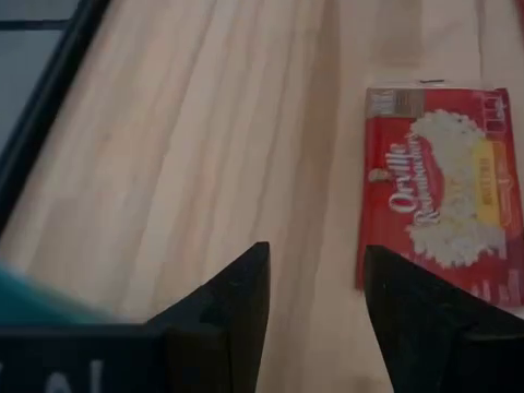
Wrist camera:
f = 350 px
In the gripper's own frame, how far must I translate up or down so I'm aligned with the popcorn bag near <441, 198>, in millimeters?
Shift 29 millimetres down.

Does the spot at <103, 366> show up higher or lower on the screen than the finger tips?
The spot at <103, 366> is lower in the photo.

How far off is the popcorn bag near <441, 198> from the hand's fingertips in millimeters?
The popcorn bag near <441, 198> is 172 millimetres away.

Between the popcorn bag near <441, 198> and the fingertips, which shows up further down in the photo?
The fingertips are further down in the photo.

